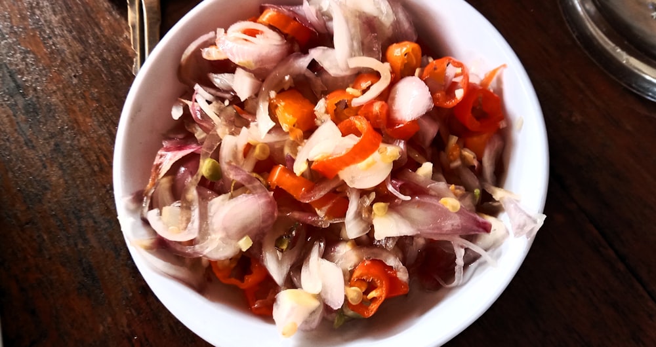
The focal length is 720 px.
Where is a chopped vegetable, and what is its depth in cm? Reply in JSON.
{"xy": [353, 152], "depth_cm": 17.5}
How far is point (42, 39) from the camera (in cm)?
22.0
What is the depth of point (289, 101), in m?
0.19
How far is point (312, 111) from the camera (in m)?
0.18
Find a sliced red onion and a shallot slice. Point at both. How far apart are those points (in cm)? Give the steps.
Sliced red onion: at (427, 220), depth ≈ 17.8 cm
Shallot slice: at (252, 45), depth ≈ 18.5 cm
Gap across the image ≈ 6.2 cm
Depth gap = 18.5 - 17.8 = 0.7 cm
Distance = sqrt(gap across the image^2 + depth gap^2) = sqrt(6.2^2 + 0.7^2) = 6.2 cm
